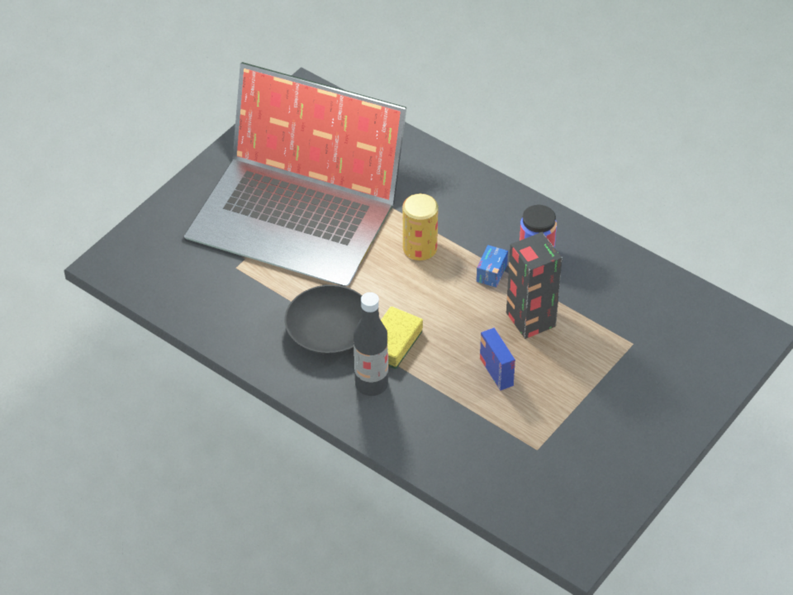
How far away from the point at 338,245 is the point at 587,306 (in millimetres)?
490

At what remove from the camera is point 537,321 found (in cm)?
355.8

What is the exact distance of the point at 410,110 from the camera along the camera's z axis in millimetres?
5019

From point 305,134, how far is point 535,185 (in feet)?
3.87

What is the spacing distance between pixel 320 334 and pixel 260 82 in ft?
1.74

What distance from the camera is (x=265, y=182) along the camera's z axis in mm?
3828

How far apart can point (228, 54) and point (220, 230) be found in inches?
59.48

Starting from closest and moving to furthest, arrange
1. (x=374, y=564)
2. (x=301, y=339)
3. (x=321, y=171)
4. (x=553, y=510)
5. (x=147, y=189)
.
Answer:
(x=553, y=510) < (x=301, y=339) < (x=321, y=171) < (x=374, y=564) < (x=147, y=189)

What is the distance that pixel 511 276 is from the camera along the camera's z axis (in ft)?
11.57

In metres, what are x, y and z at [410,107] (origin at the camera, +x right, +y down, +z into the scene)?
(0.035, -0.489, 5.025)

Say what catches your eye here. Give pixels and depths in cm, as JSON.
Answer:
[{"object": "bottle", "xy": [371, 349], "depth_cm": 339.4}]

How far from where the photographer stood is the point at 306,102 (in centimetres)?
374.8

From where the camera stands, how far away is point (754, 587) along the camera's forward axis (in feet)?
13.35

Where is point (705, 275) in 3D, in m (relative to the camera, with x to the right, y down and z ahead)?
(0.738, -0.052, 4.643)

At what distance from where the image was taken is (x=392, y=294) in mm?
3652

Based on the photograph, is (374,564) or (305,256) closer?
(305,256)

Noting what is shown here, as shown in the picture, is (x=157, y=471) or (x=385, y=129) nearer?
(x=385, y=129)

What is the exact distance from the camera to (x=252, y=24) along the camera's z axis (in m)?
5.24
